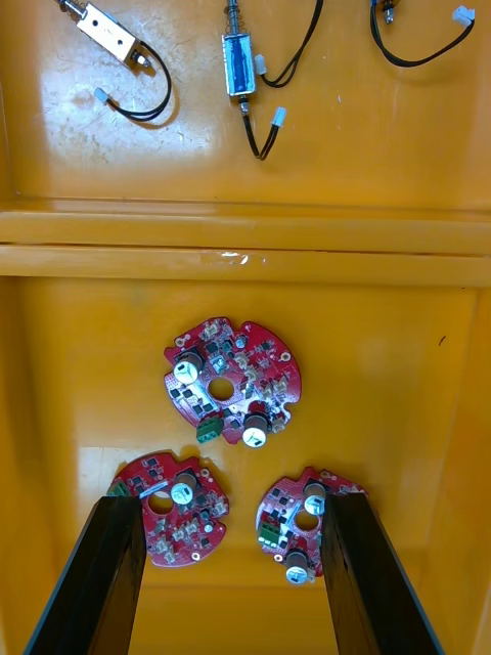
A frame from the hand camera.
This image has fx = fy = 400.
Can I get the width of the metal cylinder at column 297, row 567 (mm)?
16 mm
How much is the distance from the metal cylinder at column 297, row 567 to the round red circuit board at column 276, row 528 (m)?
0.030 m
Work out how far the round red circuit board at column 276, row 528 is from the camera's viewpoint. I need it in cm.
30.4 cm
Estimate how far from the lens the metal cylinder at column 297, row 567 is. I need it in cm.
29.5 cm
